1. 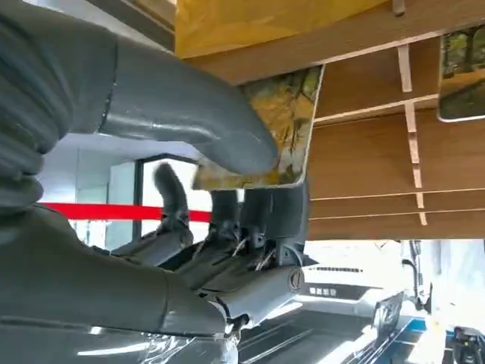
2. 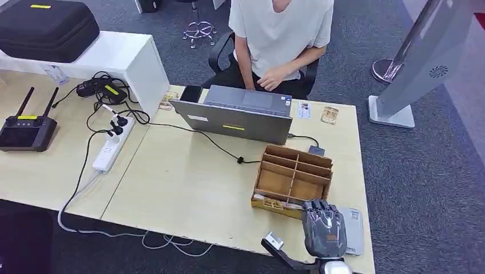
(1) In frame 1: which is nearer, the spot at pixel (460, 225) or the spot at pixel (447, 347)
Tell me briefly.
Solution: Looks like the spot at pixel (460, 225).
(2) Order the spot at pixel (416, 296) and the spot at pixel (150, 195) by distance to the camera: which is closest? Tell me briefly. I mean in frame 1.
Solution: Closer: the spot at pixel (416, 296)
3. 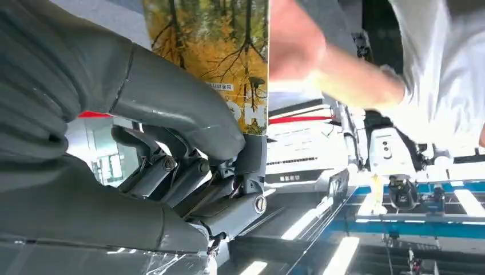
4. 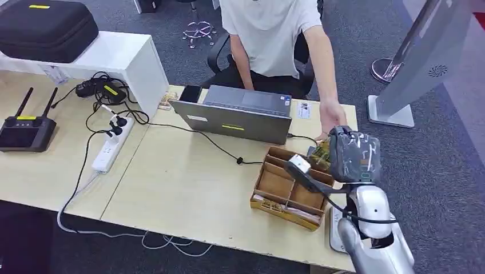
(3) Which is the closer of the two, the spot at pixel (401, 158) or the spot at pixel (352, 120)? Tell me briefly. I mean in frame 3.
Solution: Closer: the spot at pixel (401, 158)
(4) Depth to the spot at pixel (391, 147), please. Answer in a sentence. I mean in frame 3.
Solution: The depth is 5.7 feet.
